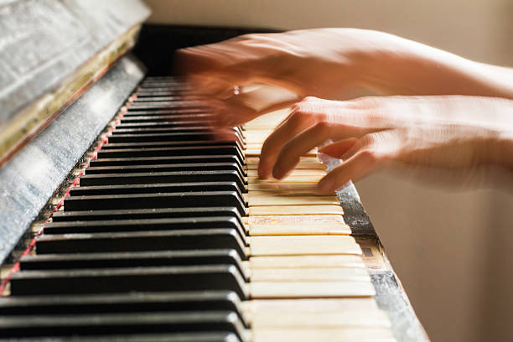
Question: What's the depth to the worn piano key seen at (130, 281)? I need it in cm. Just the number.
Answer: 31.4

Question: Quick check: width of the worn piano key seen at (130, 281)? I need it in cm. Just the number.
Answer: 0.9

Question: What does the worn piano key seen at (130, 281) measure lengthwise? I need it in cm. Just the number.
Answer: 9.3

